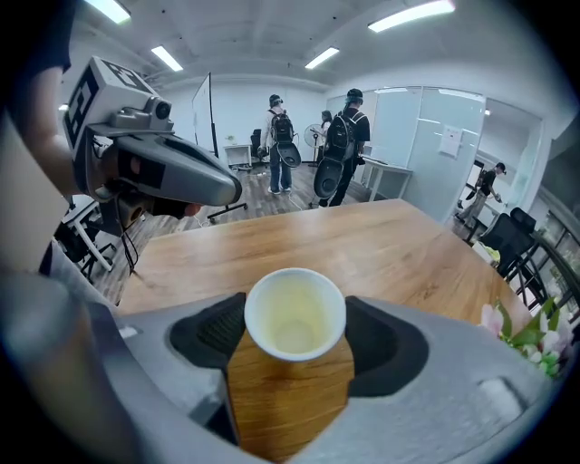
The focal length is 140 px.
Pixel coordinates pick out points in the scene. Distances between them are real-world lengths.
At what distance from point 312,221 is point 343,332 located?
1.034 ft

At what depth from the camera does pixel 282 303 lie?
99 mm

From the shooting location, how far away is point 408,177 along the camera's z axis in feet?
6.769

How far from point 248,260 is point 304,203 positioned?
204.8 cm

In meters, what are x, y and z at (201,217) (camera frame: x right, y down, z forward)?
(-1.318, -0.140, 1.745)

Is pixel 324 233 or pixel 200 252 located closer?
pixel 200 252

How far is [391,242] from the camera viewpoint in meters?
0.309

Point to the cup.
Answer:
(294, 309)

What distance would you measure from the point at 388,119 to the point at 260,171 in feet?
11.221

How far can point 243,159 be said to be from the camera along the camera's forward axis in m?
3.785

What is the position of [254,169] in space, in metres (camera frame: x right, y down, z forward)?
(-1.205, -1.805, 3.922)

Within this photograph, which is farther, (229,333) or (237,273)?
(237,273)

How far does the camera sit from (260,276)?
229 millimetres

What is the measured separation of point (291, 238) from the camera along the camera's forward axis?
0.314 metres

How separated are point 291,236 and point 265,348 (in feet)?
0.858

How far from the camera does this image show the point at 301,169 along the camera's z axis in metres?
4.061

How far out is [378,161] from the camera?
6.488 ft
